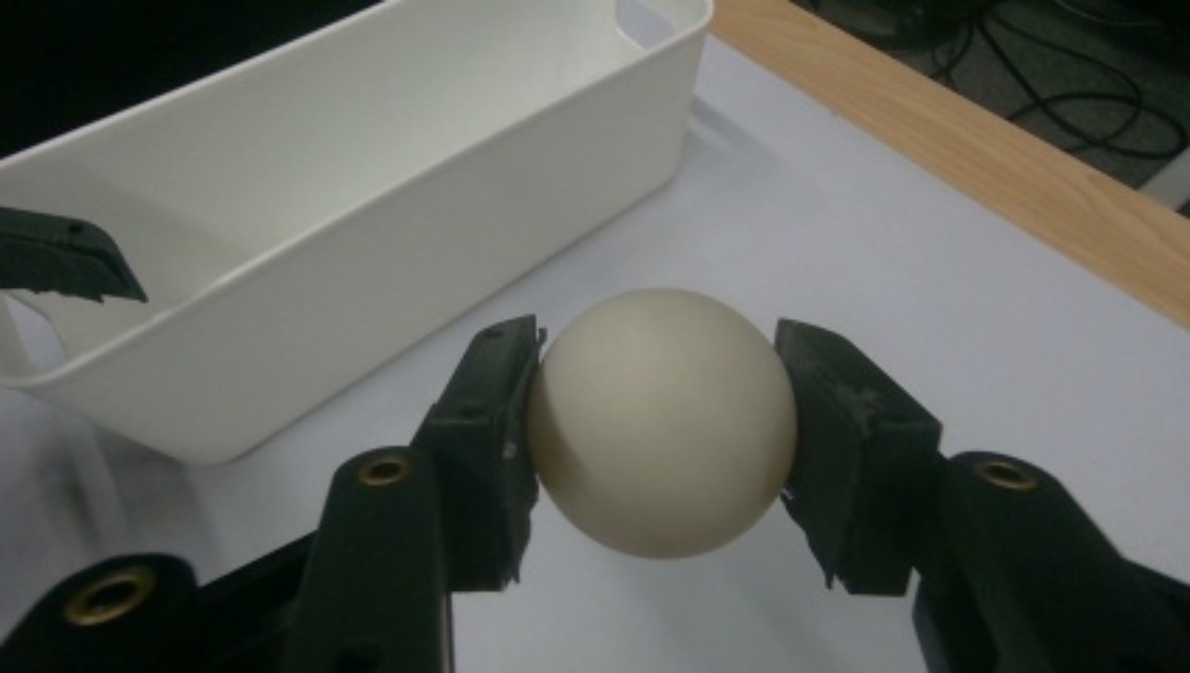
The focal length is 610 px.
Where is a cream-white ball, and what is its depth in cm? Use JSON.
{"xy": [660, 422], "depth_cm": 8.0}
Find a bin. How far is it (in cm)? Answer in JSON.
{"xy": [349, 180], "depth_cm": 29.6}
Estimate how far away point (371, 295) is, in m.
0.23
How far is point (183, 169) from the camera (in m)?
0.24
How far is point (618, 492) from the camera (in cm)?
8.2
